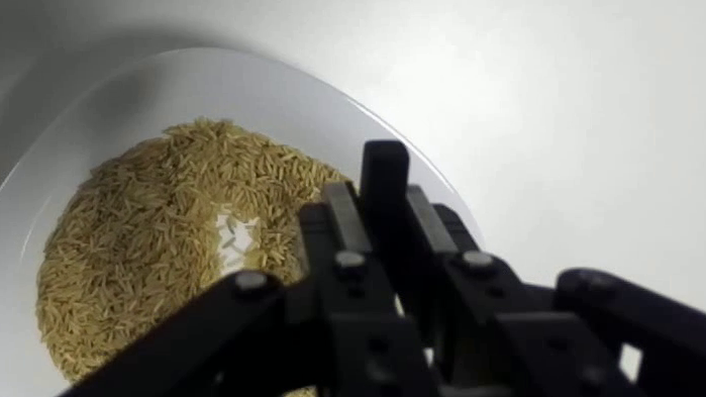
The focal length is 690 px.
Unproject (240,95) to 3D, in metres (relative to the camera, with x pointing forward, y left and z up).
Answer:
(0.280, 0.046, 0.043)

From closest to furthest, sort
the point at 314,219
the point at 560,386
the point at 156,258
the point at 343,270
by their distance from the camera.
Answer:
the point at 560,386, the point at 343,270, the point at 314,219, the point at 156,258

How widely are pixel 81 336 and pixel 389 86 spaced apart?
0.178 m

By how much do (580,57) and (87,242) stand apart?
23.9 centimetres

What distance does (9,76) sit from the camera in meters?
0.272

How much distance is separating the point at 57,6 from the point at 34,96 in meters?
0.040

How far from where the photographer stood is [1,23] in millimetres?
265

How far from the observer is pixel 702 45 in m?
0.352

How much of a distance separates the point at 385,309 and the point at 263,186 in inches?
7.72

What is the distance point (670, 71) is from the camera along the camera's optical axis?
0.352 metres

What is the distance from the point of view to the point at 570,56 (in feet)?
1.104

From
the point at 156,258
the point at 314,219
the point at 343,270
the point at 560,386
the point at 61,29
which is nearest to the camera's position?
the point at 560,386

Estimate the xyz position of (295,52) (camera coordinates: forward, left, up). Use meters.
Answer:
(0.302, 0.026, 0.065)

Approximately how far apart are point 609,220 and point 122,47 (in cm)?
25.0

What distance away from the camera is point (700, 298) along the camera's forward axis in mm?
397

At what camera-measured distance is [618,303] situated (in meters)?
0.125

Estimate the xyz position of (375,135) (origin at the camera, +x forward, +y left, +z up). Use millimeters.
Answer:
(301, -9, 27)

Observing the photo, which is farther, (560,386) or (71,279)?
(71,279)

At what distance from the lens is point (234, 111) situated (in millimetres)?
284

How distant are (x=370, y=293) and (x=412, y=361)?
0.071ft

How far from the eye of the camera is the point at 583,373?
0.097 meters

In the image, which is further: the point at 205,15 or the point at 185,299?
the point at 185,299

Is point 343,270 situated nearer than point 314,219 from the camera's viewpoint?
Yes
